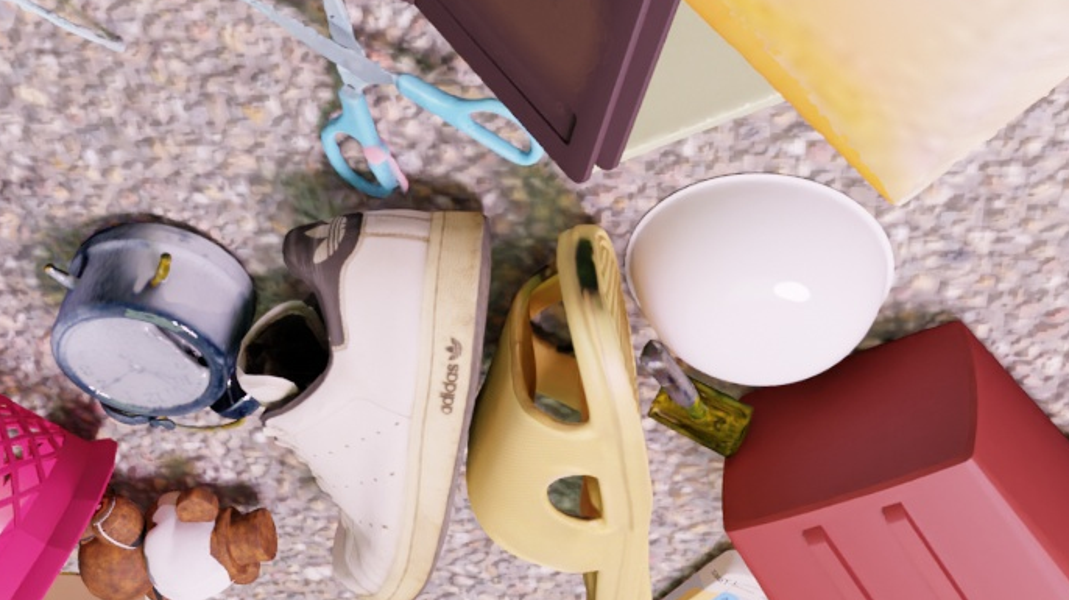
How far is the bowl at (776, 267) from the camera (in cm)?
59.0
